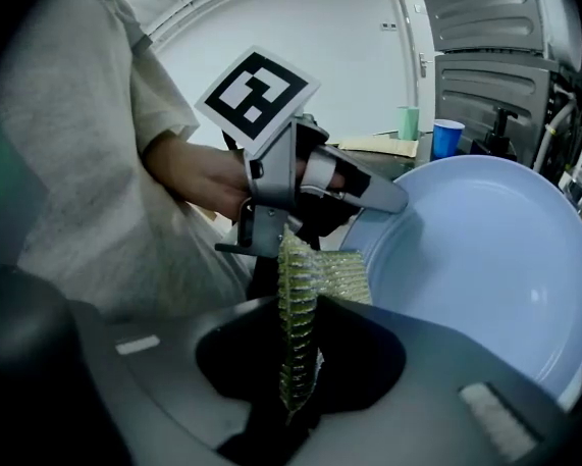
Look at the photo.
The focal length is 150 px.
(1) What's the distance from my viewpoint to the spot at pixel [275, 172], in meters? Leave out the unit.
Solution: 0.089
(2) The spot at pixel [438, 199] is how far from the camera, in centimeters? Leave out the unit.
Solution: 11.2
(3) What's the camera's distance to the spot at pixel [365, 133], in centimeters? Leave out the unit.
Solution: 164.4
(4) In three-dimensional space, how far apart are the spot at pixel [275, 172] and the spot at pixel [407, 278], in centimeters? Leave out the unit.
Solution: 16.2
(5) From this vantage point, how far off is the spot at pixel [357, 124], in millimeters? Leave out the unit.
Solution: 1581
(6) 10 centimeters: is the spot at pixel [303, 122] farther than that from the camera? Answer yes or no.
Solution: No
